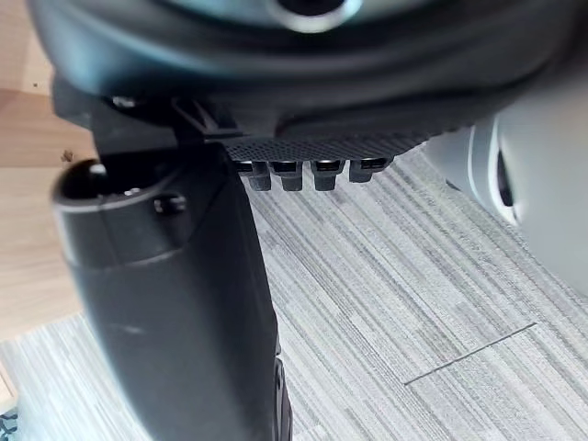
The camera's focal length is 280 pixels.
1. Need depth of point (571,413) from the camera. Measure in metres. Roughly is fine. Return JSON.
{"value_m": 0.52}
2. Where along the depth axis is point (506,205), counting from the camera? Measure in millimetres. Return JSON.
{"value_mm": 100}
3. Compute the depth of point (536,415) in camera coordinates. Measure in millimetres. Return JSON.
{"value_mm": 554}
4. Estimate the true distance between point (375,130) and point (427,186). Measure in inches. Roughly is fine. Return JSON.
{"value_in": 22}
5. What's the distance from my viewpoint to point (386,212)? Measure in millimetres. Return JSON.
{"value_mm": 623}
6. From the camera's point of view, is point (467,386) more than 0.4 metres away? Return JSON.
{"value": true}
